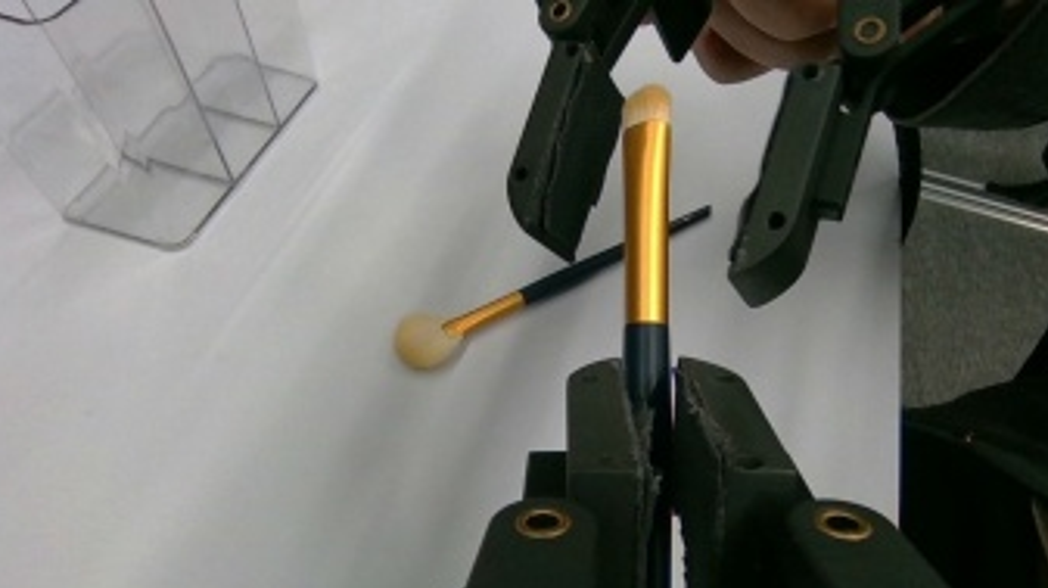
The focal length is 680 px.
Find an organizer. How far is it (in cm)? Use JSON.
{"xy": [135, 94], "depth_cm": 24.0}
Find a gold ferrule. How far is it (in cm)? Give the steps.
Position in the image: (648, 135)
Opposite edges: (646, 122), (646, 322)
Apparent size = 322 - 122 = 200 px
Actual size ≈ 2.8 cm
Distance = focal length * actual size / apparent size = 680 * 2.8 / 200 = 9.5 cm
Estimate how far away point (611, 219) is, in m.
0.317
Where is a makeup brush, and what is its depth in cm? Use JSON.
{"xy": [427, 334], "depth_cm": 26.4}
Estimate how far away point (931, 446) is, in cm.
38.6
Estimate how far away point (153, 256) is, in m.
0.281
